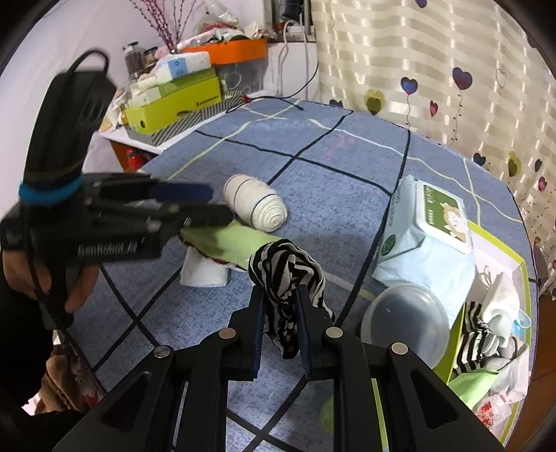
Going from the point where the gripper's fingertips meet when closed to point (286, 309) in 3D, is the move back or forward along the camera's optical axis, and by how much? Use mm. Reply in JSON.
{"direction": "back", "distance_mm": 19}

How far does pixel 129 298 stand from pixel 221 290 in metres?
0.12

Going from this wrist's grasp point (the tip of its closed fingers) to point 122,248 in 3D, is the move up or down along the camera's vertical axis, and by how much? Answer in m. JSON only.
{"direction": "up", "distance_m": 0.030}

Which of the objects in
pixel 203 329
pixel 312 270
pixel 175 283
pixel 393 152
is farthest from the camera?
pixel 393 152

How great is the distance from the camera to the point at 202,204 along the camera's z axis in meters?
0.14

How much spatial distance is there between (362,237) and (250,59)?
0.67 meters

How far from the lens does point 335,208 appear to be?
0.26 m

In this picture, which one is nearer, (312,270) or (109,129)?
(312,270)

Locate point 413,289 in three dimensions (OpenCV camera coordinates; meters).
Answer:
(0.098, 0.039, 0.129)

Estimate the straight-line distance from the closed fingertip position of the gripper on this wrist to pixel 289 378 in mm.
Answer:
83

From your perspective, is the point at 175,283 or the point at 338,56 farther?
the point at 338,56

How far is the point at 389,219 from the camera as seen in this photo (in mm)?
226

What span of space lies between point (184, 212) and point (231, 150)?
27.2 cm

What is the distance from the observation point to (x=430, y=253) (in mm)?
141

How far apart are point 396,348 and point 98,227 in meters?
0.14

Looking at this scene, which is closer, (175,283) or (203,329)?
(203,329)

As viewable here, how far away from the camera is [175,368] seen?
6.0 centimetres

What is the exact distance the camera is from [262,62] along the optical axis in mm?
581

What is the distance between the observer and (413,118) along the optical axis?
41.2cm

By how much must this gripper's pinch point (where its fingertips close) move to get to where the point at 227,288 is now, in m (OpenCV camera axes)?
(-0.050, 0.015, 0.073)

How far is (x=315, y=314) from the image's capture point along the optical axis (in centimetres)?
9.3

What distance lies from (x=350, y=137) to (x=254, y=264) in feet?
1.22

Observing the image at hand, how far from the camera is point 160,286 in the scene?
0.20 m

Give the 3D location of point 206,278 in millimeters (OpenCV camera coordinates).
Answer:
(-68, 41, 195)

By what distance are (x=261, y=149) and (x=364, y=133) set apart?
23.0 cm

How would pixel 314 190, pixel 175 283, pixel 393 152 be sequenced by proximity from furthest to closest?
pixel 393 152
pixel 314 190
pixel 175 283

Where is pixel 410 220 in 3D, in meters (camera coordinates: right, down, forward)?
(0.121, -0.014, 0.168)
